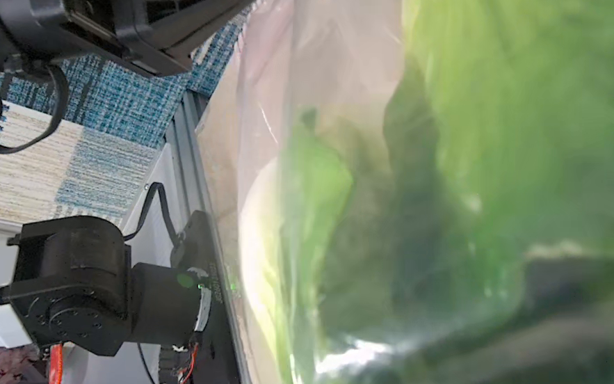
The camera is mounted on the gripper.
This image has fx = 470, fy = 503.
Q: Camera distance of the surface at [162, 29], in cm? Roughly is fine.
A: Roughly 21 centimeters from the viewpoint.
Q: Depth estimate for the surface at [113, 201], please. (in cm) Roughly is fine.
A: About 74 centimeters.
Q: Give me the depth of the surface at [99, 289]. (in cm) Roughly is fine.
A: 36 centimeters.
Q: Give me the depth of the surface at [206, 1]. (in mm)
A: 214 millimeters.
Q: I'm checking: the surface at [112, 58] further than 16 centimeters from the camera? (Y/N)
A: Y.
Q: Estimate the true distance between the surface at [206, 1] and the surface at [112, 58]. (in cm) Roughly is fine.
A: About 5 centimeters, straight-line.
